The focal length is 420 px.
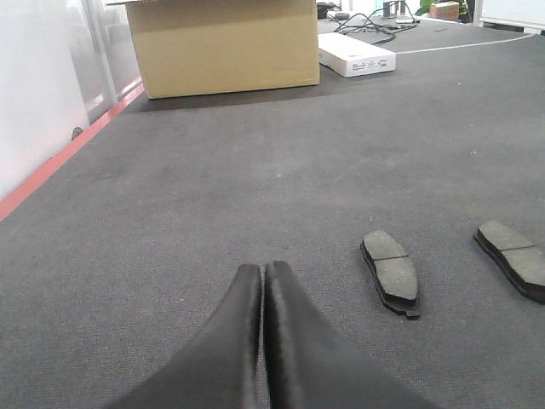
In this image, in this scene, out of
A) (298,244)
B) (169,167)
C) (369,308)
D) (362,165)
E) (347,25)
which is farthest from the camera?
(347,25)

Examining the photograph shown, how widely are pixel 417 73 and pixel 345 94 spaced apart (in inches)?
9.76

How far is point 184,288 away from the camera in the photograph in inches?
15.25

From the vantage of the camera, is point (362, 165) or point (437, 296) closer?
point (437, 296)

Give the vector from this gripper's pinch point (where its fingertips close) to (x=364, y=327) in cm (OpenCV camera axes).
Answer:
(7.9, 7.9, 20.4)

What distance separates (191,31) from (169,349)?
868 mm

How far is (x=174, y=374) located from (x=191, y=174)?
1.879 ft

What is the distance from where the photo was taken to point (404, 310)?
332 mm

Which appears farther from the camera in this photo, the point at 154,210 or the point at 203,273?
the point at 154,210

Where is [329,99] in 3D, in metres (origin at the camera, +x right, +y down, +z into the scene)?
(0.152, -0.195, 0.939)

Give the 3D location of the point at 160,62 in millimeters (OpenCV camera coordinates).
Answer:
(-256, -312, 1063)

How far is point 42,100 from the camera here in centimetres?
78.4

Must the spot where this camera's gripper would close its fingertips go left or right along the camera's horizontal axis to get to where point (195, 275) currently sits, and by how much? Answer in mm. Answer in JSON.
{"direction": "left", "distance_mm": 64}

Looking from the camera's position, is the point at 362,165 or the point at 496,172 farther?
the point at 362,165

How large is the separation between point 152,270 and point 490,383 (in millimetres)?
297

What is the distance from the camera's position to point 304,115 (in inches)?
33.38

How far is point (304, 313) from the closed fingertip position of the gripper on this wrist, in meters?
0.033

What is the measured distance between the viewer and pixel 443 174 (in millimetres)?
545

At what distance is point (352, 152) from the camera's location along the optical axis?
2.097 ft

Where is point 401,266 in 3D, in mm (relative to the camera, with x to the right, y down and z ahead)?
(121, 69, 366)

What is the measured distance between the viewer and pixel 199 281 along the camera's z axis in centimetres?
39.4

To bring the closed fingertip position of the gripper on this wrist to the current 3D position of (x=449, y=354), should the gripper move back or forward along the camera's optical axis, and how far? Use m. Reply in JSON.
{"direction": "forward", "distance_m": 0.176}

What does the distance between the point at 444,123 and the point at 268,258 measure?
1.517 ft

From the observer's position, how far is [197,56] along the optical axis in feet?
3.462

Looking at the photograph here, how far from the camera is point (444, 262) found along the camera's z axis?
38.5 centimetres

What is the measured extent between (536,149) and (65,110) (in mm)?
841

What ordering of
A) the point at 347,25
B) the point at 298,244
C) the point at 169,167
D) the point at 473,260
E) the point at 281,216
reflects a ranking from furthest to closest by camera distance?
1. the point at 347,25
2. the point at 169,167
3. the point at 281,216
4. the point at 298,244
5. the point at 473,260
